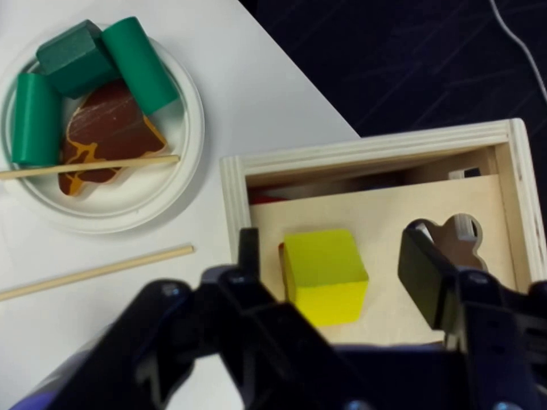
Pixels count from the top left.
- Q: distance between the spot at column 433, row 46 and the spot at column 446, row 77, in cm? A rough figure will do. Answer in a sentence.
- Measured point to point, the spot at column 433, row 46 and the spot at column 446, row 77 are 9 centimetres apart.
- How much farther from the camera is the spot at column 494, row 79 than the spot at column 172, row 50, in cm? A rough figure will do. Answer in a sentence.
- The distance from the camera to the spot at column 494, row 79 exceeds that to the spot at column 172, row 50 by 92 centimetres.
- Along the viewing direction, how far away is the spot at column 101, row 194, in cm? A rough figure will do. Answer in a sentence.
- The distance from the camera to the spot at column 101, row 194 is 31 centimetres.
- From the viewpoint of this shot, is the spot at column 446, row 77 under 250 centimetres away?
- Yep.
